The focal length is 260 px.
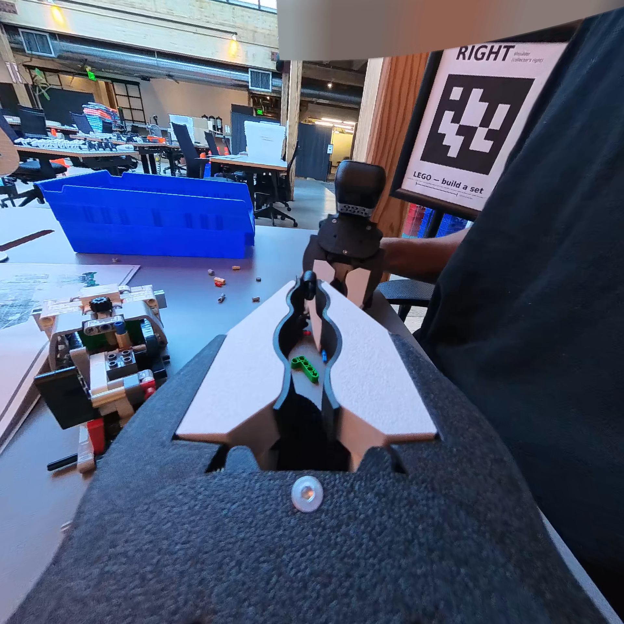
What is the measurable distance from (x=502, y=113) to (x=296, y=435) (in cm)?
66.3

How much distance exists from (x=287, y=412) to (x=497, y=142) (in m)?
0.674

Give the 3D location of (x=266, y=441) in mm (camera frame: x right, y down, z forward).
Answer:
(-12, 35, 70)

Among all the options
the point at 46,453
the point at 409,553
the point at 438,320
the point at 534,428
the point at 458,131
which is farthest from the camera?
the point at 458,131

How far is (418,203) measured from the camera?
644 mm

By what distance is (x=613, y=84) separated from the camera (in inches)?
7.33

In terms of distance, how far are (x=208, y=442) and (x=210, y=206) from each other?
422 millimetres

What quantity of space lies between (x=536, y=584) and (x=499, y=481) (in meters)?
0.017

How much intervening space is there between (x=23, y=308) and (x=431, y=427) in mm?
401

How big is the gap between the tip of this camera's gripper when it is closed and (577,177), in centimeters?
22.7

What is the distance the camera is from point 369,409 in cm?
7.0

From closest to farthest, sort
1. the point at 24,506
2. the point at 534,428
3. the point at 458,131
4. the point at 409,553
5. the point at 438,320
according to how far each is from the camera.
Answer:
1. the point at 409,553
2. the point at 24,506
3. the point at 534,428
4. the point at 438,320
5. the point at 458,131

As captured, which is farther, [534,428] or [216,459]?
[534,428]

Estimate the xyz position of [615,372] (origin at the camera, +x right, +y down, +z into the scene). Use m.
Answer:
(0.190, 0.038, 0.164)

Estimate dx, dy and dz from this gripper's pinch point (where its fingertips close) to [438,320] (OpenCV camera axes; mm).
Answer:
(156, 25, 170)

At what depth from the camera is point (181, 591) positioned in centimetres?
3.9

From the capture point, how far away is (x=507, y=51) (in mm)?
457

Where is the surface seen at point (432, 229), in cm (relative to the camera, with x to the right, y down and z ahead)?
(30.4, -20.8, 66.3)

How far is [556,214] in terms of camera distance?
0.698ft

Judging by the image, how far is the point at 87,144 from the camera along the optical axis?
2.702 metres

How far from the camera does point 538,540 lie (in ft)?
0.155

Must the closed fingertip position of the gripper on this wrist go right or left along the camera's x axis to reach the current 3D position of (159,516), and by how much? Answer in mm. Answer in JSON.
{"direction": "left", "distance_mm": 27}

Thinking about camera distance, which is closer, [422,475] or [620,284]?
[422,475]

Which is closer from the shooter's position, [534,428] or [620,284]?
[620,284]

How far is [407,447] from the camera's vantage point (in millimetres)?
62

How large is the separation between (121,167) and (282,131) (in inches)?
83.49

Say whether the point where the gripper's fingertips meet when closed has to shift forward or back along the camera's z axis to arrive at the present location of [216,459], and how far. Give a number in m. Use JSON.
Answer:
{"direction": "back", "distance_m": 0.093}
